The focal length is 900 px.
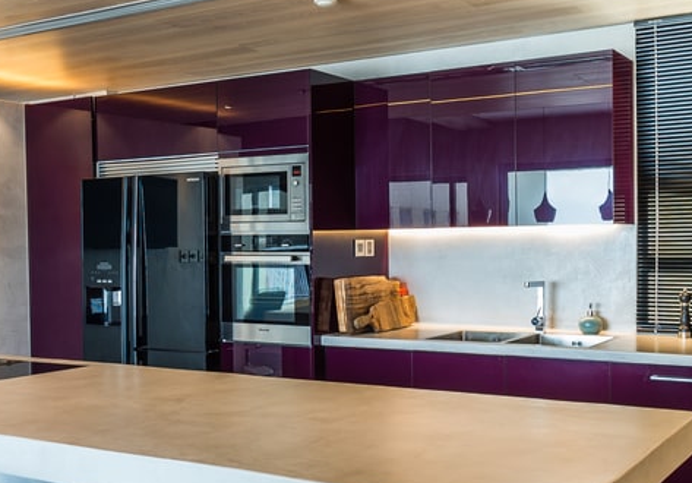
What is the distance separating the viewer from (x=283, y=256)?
15.9 ft

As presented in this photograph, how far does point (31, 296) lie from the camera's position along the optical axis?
6096 millimetres

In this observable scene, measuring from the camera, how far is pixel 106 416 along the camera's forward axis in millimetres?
2215

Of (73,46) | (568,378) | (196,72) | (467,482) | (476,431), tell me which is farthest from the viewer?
(196,72)

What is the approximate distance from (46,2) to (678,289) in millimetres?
3080

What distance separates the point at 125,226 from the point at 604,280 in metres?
2.80

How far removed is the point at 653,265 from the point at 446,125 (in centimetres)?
123

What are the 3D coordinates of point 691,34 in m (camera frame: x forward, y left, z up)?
(4.11, -1.60, 0.95)

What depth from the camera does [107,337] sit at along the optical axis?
18.1ft

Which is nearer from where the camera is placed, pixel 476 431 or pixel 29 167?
pixel 476 431

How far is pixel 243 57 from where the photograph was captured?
4930 mm

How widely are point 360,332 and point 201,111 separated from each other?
1637 millimetres

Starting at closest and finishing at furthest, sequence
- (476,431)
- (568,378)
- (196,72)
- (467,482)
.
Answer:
1. (467,482)
2. (476,431)
3. (568,378)
4. (196,72)

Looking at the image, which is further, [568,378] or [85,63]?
[85,63]

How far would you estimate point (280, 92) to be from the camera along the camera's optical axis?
4.88m

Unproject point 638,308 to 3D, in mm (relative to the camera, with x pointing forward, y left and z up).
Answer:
(4299, -1428, -326)

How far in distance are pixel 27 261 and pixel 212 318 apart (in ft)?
5.65

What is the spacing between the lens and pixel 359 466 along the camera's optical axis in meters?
1.67

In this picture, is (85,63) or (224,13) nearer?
(224,13)

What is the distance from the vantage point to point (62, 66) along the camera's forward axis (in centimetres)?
513

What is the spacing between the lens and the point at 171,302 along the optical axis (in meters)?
5.23

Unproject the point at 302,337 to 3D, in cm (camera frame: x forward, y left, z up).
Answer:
(472, 23, -51)

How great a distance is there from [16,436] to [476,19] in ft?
9.50
